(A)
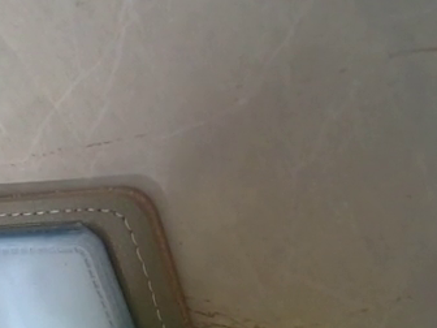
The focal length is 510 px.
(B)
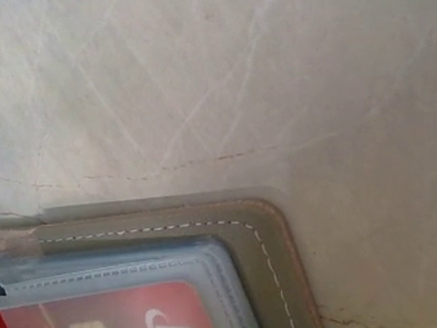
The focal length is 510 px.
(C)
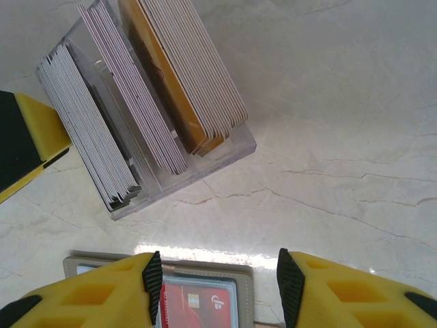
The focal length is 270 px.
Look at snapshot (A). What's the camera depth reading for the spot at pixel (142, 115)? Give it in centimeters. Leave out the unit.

7.3

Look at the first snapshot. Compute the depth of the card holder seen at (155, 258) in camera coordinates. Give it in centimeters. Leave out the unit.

8.1

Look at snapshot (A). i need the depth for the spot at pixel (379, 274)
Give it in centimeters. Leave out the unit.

7.0

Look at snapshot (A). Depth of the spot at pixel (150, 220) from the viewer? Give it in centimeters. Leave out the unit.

7.9

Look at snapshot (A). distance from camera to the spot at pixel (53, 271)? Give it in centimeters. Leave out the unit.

8.6

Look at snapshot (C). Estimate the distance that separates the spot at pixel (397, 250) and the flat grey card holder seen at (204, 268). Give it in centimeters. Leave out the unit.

13.0

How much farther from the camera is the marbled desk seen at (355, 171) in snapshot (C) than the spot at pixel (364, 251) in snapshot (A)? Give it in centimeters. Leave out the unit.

9.8

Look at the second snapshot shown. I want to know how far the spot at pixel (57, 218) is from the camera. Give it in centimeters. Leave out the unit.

11.1

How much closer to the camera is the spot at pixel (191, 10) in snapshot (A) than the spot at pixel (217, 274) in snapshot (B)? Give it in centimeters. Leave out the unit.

2.0

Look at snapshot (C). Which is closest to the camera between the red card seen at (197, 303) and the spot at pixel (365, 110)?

spot at pixel (365, 110)

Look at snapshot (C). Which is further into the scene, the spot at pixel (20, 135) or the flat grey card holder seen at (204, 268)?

flat grey card holder seen at (204, 268)

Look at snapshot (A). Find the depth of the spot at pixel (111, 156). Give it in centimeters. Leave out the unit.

7.8

